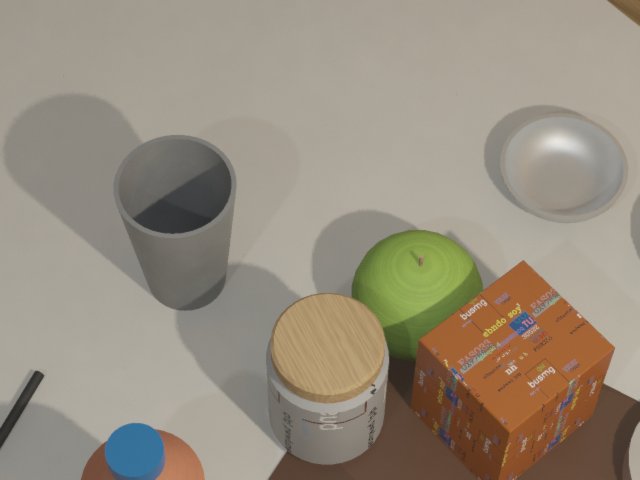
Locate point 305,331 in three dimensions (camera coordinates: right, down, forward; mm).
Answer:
(-8, 52, 940)

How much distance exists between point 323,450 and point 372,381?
6.9 centimetres

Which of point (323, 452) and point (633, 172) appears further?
point (633, 172)

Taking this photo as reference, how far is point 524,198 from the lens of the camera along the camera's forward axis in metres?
1.096

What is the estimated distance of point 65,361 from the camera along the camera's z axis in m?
1.041

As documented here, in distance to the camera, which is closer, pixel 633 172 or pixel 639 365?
pixel 639 365

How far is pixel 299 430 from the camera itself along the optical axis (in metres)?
0.965

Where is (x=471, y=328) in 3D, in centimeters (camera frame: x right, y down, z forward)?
(8.7, 5.1, 94.7)

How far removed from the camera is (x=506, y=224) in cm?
109.5

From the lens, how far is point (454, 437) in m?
0.989

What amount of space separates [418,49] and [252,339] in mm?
257

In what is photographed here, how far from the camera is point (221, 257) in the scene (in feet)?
3.342

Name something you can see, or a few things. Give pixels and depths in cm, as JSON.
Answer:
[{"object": "box", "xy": [509, 375], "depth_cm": 93.2}, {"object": "jar", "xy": [327, 378], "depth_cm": 92.5}]

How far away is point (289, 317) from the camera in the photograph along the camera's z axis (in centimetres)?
94.5

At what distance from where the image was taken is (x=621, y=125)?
1137 mm

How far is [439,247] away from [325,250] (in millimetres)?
109

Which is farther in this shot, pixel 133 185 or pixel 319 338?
pixel 133 185

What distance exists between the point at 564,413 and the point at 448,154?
0.230m
